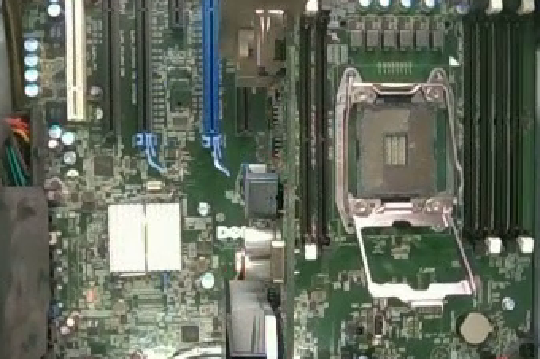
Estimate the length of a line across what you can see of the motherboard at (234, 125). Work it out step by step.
True size ≈ 31.1 cm
Opposite edges: (36, 130), (533, 120)
Size in pixels = √((533 - 36)² + (130 - 120)²) = 497 px
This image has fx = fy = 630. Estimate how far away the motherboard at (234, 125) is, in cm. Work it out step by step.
Depth = focal length · true size / size in pixels = 630 · 31.1 / 497 = 39.4 cm
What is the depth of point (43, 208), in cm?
35.3
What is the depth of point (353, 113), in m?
0.39
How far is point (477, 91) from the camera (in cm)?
39.5
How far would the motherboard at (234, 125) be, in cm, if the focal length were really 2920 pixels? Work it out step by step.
Depth = focal length · true size / size in pixels = 2920 · 31.1 / 497 = 182.7 cm
